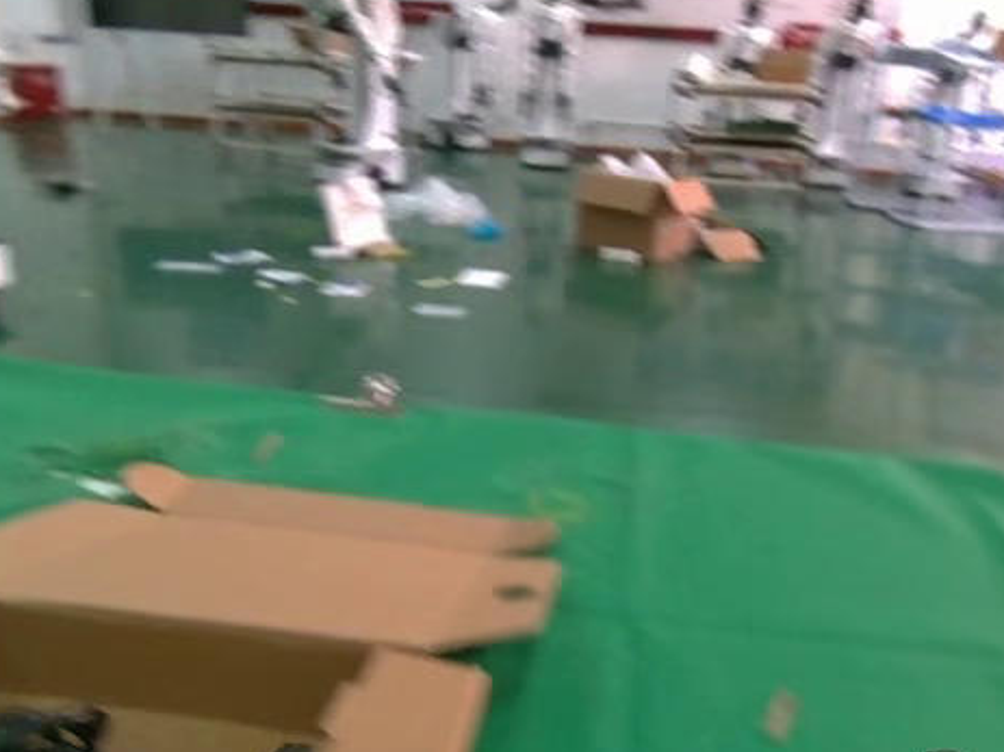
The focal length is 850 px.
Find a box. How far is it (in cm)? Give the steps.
Position in the image: (636, 215)
Endpoints: (579, 208), (695, 223)
Size in the image = sqrt((695 - 579)^2 + (223 - 208)^2) = 117 px
True size: about 57.8 cm
Distance from the camera = focal length * true size / size in the image = 850 * 57.8 / 117 = 419.9 cm
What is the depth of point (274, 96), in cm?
579.2
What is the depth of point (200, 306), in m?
3.145
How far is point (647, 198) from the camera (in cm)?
394.0
